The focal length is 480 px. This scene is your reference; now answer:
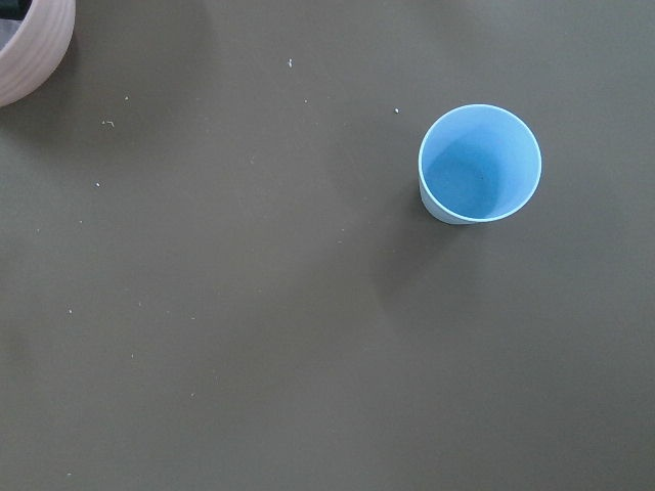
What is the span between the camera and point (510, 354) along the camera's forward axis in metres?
0.369

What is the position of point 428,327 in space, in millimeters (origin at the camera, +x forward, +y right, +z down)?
(376, 79, 63)

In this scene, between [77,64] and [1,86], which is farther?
[77,64]

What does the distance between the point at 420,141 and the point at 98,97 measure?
28.1cm

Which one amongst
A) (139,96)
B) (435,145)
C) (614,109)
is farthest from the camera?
(139,96)

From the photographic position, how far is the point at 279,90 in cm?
40.4

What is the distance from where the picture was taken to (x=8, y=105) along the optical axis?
1.387 ft

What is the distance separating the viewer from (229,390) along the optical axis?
0.383 meters

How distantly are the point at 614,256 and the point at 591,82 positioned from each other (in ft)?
0.466

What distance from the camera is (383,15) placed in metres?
0.404

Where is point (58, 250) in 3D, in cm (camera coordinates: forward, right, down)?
(40.6, -23.0, 0.2)

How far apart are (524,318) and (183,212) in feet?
0.948

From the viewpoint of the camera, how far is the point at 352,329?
0.380 meters

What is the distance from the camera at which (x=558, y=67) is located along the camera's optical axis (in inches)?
15.27

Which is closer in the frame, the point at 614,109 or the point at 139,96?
the point at 614,109

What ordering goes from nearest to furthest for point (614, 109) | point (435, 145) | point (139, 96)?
point (435, 145)
point (614, 109)
point (139, 96)

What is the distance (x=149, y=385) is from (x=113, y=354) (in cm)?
4.1

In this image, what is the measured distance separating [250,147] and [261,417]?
0.727 ft

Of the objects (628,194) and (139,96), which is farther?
(139,96)

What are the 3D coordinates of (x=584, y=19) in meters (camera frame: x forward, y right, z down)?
(0.390, 0.211, -0.188)

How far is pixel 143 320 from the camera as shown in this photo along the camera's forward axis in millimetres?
394

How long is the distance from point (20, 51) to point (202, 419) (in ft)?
1.000

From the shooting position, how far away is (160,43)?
0.417 metres
